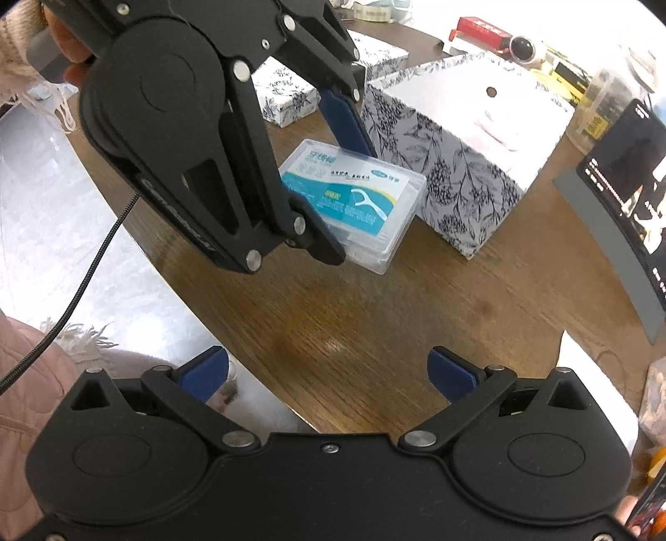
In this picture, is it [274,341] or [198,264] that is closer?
[274,341]

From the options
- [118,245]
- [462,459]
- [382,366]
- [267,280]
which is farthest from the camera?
[118,245]

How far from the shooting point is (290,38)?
97 millimetres

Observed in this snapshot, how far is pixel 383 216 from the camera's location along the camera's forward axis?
14.3 cm

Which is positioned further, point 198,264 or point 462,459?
point 198,264

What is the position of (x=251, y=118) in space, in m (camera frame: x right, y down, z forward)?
(-0.024, -0.049, 0.087)

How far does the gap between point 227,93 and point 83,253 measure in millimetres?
1448

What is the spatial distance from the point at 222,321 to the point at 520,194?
0.780 ft

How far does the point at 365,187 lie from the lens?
15.1cm

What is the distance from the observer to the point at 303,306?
0.237 meters

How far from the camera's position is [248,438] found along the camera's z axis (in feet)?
0.179

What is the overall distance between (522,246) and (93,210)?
1644 millimetres

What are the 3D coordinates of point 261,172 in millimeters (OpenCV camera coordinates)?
(-22, -32, 94)

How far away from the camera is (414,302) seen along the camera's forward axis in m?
0.244

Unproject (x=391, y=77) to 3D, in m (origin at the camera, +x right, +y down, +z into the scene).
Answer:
(0.056, -0.174, 0.231)

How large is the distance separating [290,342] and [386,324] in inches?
2.91

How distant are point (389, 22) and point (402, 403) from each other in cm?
82.2

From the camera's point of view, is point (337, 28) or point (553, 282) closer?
point (337, 28)

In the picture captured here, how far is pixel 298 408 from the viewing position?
20.3 cm

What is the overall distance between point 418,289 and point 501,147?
9.20 inches

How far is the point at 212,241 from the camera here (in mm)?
84

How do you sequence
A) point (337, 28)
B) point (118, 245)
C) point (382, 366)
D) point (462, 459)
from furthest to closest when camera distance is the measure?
point (118, 245), point (382, 366), point (337, 28), point (462, 459)

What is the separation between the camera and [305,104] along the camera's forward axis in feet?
1.084
